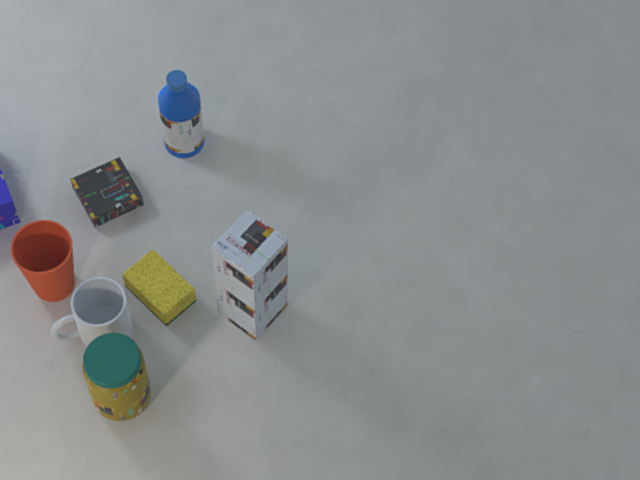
What's the depth of the sponge at (159,287) in this frame? Give it in m. Number only.
Answer:
1.86
How far into the scene is the mug at (96,309), counting from the camera? Give it in m. Number only.
Answer:
1.88
What's the depth of the jar at (116,376) in this frame? Give it in m. Number only.
Answer:
1.69
What's the camera's distance to the box at (107,192)? Give it in m. Number only.
Answer:
1.94
Distance of the box at (107,192) relative to the mug at (96,309)? Give it in m. Number only.
Answer:
0.18
Give me the range from the camera to the point at (220,279). Give it in m. Number only.
Answer:
1.77
